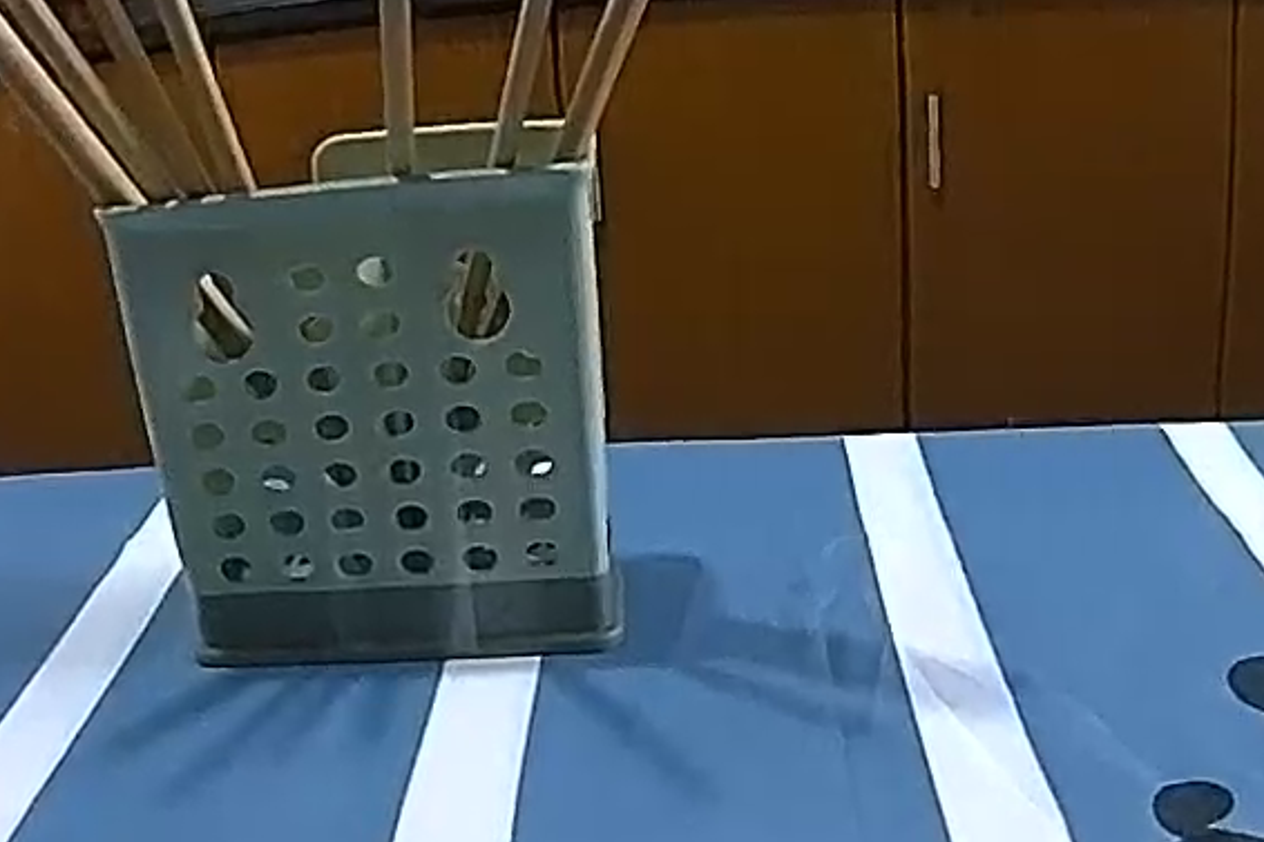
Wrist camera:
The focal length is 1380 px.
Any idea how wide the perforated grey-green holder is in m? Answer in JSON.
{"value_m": 0.126}
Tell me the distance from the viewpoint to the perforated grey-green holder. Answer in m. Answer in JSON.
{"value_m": 0.371}
